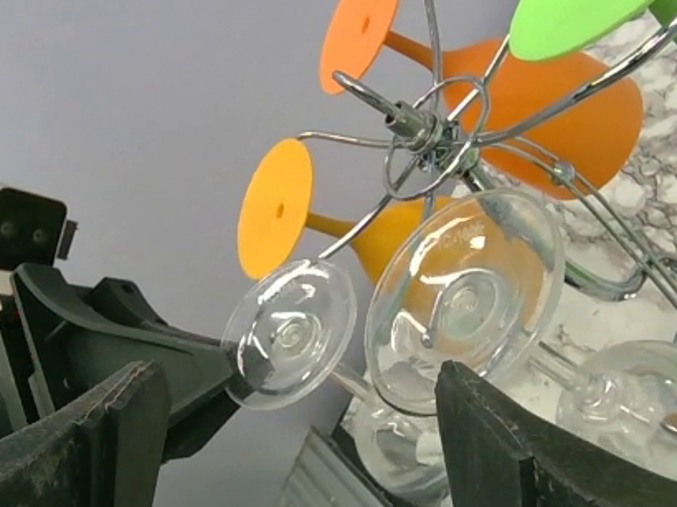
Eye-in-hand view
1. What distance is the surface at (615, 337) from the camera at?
53.3 cm, roughly.
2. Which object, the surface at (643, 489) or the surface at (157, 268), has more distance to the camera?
The surface at (157, 268) is farther.
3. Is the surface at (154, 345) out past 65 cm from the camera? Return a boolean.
False
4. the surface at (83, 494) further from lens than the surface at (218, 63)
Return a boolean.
False
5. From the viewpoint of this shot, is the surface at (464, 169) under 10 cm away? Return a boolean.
False
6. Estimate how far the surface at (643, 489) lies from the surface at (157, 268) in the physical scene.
Somewhere around 67.7 cm.
